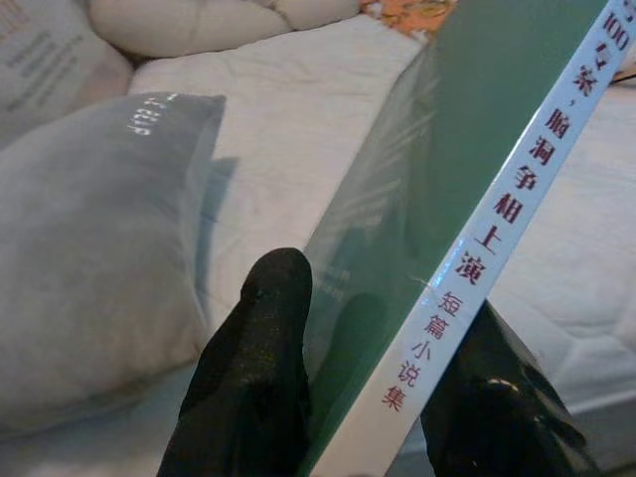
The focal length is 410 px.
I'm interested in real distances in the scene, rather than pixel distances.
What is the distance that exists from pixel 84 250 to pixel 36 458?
0.17 m

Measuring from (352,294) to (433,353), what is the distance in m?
0.04

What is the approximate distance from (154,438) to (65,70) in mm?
740

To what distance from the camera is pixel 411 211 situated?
89 mm

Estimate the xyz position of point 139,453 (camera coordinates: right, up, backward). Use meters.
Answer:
(-0.143, -0.165, -0.320)

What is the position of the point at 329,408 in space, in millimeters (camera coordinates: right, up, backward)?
(1, -27, -67)

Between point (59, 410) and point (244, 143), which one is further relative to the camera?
point (244, 143)

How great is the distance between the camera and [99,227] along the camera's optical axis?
29.0cm

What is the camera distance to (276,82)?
87.7 centimetres

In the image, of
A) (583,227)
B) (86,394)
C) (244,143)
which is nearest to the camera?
(86,394)

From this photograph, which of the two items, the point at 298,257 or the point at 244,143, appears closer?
the point at 298,257

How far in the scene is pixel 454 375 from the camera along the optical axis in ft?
0.21

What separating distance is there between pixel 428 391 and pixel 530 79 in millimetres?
58

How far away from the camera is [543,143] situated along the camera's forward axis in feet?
0.22

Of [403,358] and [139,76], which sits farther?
[139,76]

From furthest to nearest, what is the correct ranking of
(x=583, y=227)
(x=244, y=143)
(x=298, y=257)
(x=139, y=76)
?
(x=139, y=76), (x=244, y=143), (x=583, y=227), (x=298, y=257)

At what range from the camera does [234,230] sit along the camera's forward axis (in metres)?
0.48

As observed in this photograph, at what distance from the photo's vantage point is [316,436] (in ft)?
0.21

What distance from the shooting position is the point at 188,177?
1.351ft

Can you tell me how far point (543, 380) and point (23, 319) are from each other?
28.4 cm

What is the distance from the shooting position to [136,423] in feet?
1.07

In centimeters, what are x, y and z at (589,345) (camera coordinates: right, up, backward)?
(24.9, -9.4, -37.6)

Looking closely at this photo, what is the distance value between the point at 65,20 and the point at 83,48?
58 mm
